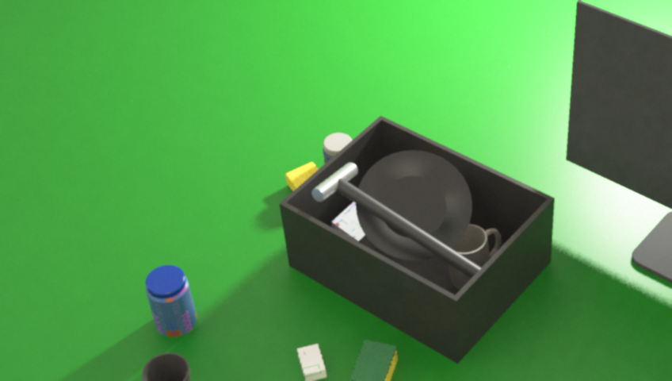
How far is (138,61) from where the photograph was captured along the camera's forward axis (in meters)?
2.854

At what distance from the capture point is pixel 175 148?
2.619 meters

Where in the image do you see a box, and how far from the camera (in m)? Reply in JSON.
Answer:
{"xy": [311, 363], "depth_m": 2.141}

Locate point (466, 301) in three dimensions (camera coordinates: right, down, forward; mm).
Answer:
(221, 188, 2058)

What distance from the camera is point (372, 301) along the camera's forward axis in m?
2.212

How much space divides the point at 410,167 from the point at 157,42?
2.983 ft

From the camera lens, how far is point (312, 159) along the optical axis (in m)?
2.559

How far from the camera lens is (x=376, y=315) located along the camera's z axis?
2.232m

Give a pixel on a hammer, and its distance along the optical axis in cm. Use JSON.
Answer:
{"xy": [391, 217], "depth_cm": 218.5}

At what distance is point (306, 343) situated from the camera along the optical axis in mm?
2204

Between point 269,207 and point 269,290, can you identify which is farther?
point 269,207

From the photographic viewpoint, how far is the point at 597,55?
7.023 ft

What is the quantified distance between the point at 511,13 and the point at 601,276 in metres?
0.845

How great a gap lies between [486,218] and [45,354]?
0.867m

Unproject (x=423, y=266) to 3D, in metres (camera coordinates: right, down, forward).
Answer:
(0.167, 0.144, 2.312)

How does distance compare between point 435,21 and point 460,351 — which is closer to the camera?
point 460,351

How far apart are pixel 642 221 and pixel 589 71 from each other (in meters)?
0.353

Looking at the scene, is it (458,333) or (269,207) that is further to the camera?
(269,207)

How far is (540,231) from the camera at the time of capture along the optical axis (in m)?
2.190
